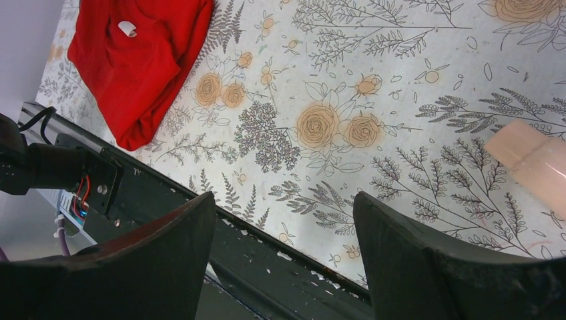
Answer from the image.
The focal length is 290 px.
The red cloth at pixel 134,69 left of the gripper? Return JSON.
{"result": true}
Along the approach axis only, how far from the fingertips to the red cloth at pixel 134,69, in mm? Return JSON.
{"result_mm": 237}
